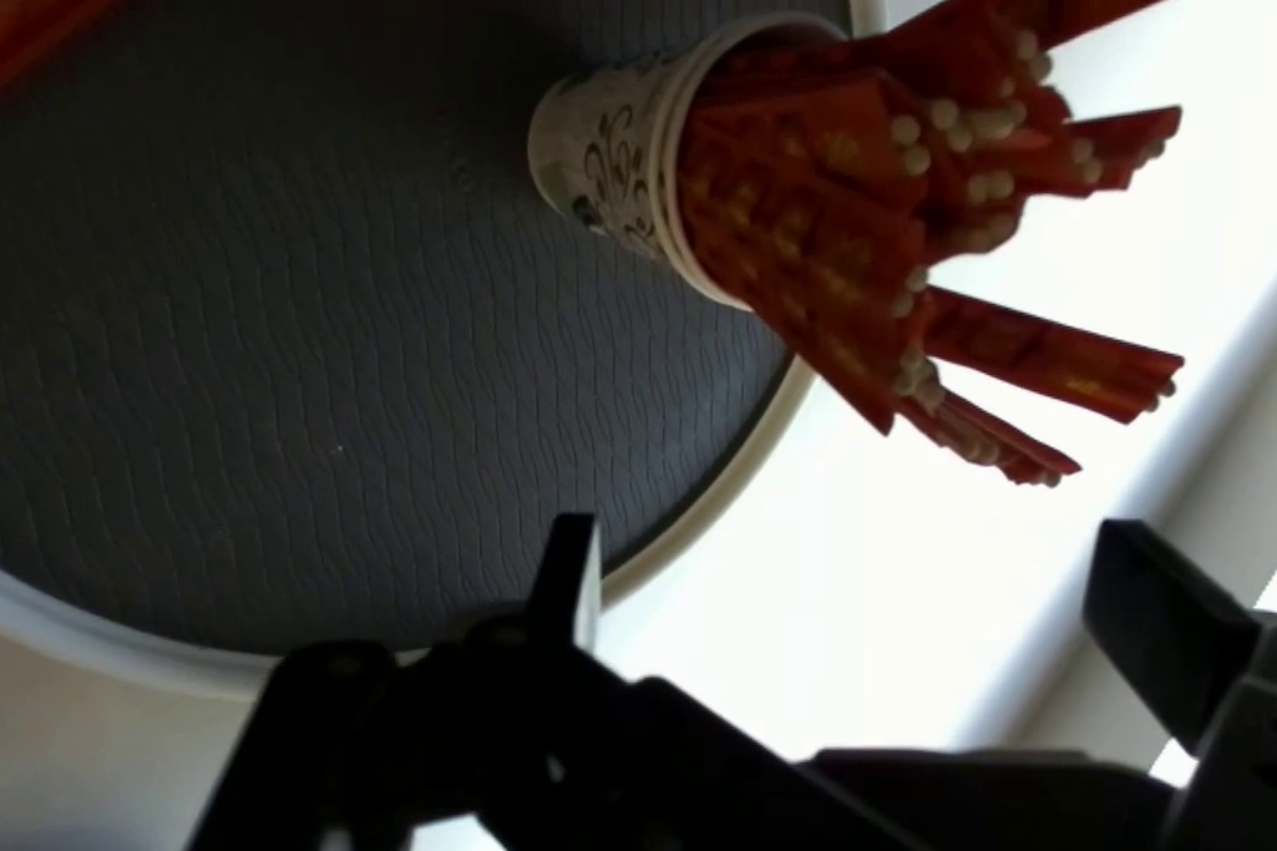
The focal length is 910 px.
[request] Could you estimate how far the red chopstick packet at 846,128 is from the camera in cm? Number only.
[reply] 17.3
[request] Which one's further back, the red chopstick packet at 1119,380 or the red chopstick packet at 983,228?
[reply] red chopstick packet at 1119,380
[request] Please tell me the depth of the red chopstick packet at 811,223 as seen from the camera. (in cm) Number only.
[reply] 19.6
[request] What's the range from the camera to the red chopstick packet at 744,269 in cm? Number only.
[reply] 23.7
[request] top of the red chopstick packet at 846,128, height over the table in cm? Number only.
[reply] 22.7
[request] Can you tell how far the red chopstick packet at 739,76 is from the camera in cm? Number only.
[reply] 24.4
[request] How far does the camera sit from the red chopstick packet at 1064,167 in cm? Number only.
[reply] 17.9
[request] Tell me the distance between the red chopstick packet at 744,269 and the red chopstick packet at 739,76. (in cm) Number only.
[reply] 5.3
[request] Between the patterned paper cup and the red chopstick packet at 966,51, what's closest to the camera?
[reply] red chopstick packet
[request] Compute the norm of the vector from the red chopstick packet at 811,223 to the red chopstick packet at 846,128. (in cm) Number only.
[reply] 2.6
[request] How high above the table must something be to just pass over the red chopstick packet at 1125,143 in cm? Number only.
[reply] 23.7
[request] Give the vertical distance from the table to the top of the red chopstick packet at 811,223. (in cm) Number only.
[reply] 22.8
